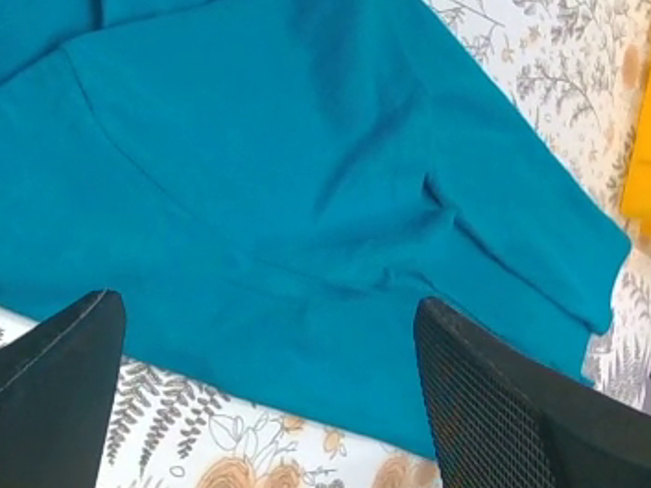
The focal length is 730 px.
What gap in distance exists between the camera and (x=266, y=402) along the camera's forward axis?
0.355 meters

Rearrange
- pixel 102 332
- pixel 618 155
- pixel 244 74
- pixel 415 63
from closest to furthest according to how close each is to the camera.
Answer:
pixel 102 332, pixel 244 74, pixel 415 63, pixel 618 155

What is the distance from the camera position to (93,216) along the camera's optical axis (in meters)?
0.260

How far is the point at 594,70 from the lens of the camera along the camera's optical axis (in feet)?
1.965

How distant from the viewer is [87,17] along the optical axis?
0.812 feet

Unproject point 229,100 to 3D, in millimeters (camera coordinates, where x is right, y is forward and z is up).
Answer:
(-41, 302, 61)

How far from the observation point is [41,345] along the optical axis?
0.107 meters

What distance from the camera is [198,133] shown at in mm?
292

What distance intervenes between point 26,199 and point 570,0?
451 millimetres

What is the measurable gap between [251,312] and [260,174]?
0.064 m

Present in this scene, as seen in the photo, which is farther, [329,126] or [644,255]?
[644,255]

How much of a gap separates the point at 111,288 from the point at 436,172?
8.82 inches

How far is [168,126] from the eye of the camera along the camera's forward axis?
27.8 cm

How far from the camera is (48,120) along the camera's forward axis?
23.8 cm

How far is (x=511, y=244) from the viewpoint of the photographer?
1.711 ft

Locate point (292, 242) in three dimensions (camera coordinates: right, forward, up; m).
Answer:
(-0.016, 0.348, 0.001)

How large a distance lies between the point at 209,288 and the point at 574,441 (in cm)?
24.7

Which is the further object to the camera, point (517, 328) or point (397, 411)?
point (517, 328)

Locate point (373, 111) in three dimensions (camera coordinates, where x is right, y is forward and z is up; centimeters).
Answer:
(2.5, 38.0, 7.0)

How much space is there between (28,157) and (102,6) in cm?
6.1

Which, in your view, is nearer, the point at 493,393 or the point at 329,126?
the point at 493,393

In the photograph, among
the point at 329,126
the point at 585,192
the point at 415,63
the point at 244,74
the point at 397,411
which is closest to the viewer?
the point at 244,74

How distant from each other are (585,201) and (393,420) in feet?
0.881
